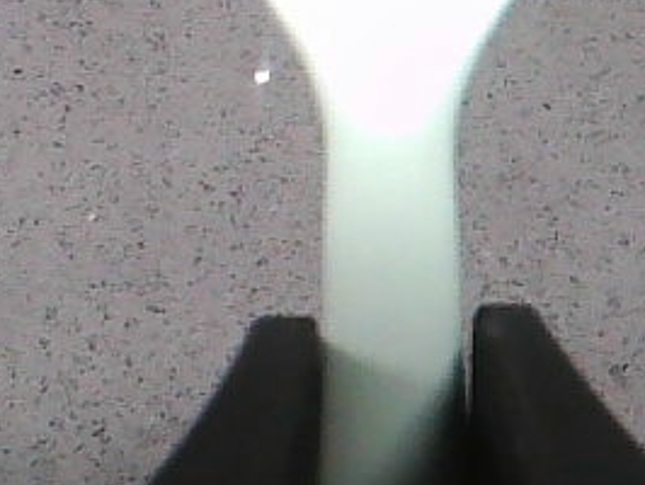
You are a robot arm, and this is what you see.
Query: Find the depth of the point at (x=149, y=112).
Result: It's 460 mm away.
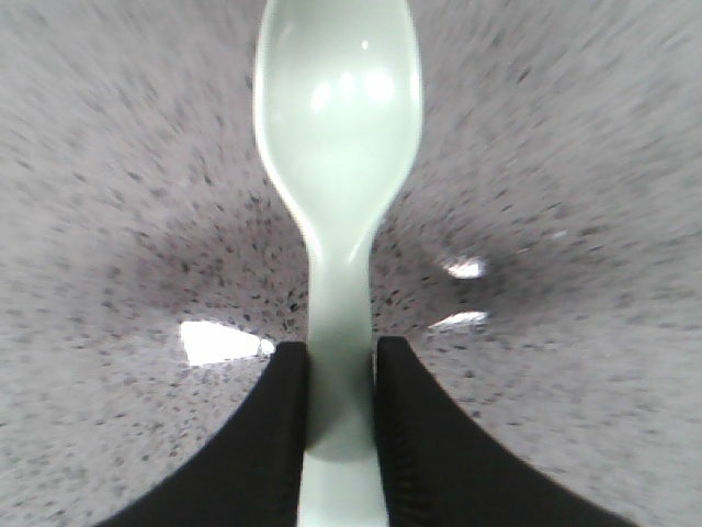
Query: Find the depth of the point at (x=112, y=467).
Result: It's 181 mm away.
